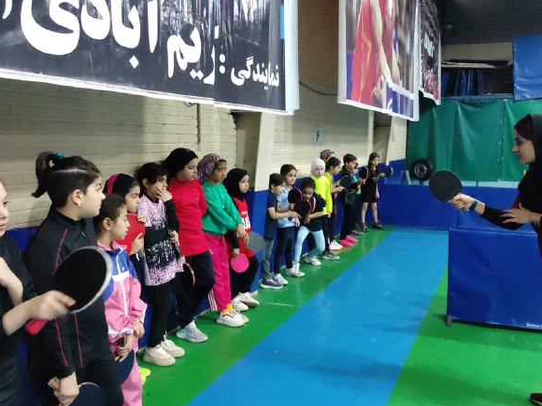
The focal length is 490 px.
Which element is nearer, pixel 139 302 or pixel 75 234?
pixel 75 234

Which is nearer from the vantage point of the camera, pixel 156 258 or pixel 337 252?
pixel 156 258

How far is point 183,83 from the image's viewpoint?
2986 mm

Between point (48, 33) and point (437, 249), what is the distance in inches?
272

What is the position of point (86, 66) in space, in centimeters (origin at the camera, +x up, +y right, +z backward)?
(63, -85, -231)

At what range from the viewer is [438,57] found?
12536mm

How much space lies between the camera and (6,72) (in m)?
1.92

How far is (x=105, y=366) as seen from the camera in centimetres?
240

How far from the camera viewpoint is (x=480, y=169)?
519 inches

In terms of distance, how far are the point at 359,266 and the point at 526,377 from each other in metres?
3.35

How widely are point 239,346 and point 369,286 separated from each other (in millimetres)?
2304

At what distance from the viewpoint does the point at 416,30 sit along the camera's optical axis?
28.7 feet

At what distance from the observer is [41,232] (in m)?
2.23

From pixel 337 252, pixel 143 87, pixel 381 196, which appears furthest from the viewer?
pixel 381 196

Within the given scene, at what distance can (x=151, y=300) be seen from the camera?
3.85 metres

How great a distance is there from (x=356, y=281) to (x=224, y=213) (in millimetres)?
2381

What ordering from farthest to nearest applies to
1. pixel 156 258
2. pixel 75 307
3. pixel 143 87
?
pixel 156 258 → pixel 143 87 → pixel 75 307

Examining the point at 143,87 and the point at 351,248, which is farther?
the point at 351,248

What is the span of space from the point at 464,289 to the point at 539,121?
2.31 metres

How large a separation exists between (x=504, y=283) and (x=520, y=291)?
6.2 inches

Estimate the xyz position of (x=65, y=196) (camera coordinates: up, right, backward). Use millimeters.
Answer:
(30, -935, -2291)

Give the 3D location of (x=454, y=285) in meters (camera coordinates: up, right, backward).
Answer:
(-0.78, 1.75, -4.65)

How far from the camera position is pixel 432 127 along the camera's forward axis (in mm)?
13517
